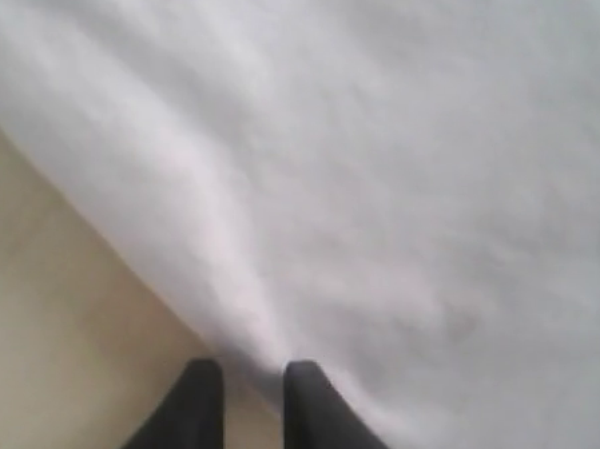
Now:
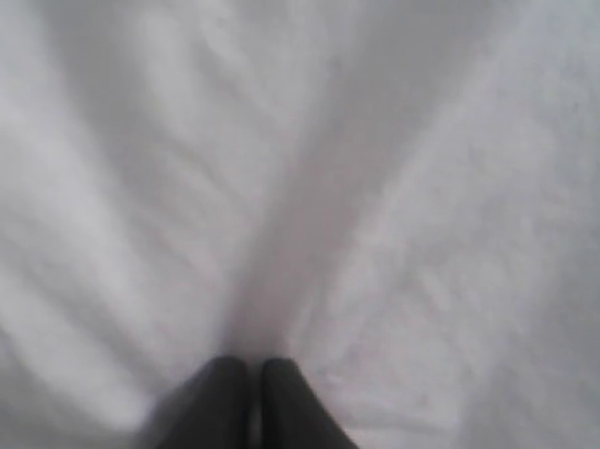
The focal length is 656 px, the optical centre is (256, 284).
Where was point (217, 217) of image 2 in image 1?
out of view
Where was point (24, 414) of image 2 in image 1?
out of view
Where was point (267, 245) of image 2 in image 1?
out of view
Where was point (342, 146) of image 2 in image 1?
out of view
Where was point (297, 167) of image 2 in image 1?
out of view
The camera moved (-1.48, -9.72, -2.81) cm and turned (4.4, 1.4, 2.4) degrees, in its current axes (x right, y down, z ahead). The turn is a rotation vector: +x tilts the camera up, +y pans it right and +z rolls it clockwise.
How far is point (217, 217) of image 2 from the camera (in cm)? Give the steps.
Match in image 1: out of view, so can't triangulate
Depth by eye ≈ 12.1 cm
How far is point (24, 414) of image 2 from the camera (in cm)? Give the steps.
Match in image 1: out of view, so can't triangulate
Depth by eye ≈ 12.2 cm
